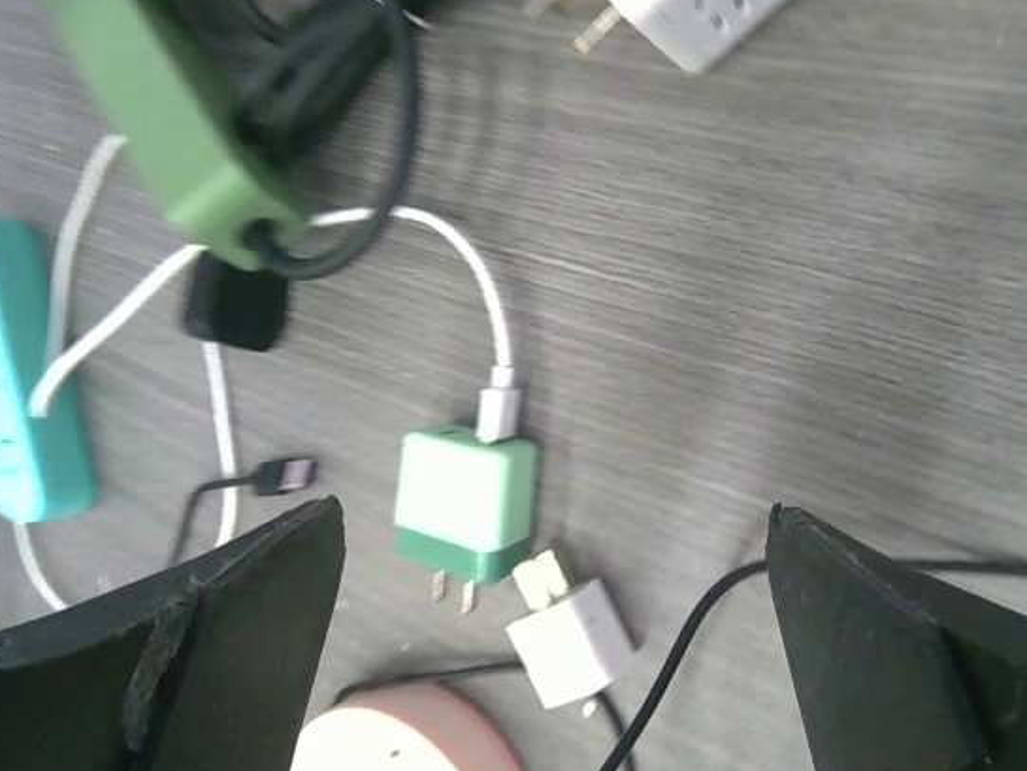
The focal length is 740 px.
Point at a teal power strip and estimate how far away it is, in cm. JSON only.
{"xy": [21, 464], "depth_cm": 34.6}
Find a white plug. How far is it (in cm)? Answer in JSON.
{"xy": [573, 643], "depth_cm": 22.5}
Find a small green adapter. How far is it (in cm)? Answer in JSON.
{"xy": [466, 489], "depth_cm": 23.3}
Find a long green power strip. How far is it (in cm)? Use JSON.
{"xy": [151, 74], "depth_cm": 23.0}
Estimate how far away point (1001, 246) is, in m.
0.179
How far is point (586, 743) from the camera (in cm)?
25.7
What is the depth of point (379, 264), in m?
0.268
